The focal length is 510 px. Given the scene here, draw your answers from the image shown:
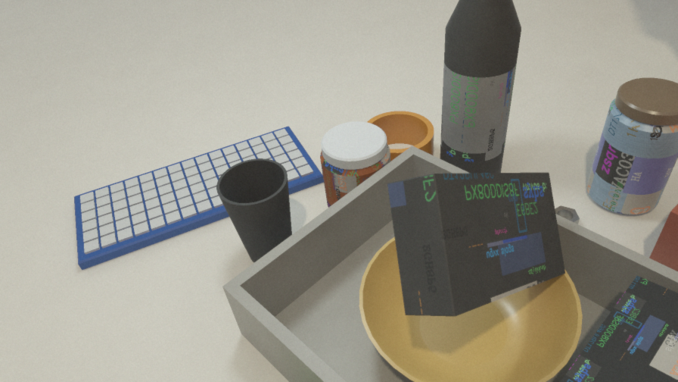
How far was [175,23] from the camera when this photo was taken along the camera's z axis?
1.104 meters

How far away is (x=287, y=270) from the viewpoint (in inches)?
19.15

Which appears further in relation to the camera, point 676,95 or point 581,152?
point 581,152

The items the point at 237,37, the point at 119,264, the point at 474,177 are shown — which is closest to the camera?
the point at 474,177

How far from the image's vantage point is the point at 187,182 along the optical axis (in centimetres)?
66.2

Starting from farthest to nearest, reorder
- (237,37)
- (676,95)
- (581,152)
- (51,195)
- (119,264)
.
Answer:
(237,37) > (51,195) > (581,152) > (119,264) > (676,95)

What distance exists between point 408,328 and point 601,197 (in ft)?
0.902

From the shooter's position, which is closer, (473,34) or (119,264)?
(473,34)

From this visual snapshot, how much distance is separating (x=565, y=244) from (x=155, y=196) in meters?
0.474

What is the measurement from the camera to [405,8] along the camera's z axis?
3.412 ft

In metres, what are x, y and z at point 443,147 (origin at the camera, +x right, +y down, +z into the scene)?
(0.126, -0.053, 0.617)

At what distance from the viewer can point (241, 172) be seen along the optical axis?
537mm

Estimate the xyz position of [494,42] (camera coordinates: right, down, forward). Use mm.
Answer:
(152, -144, 498)

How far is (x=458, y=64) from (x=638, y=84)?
0.593 ft

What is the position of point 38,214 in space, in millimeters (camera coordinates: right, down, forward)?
(-392, 31, 664)

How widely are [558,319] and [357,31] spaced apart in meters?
0.709

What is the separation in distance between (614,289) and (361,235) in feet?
0.810

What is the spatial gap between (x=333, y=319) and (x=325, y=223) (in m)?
0.093

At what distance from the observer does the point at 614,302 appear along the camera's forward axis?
46.3 cm

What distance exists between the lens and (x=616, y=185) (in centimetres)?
54.1

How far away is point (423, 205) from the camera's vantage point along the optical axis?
32.1 cm

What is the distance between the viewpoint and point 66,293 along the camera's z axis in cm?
55.8
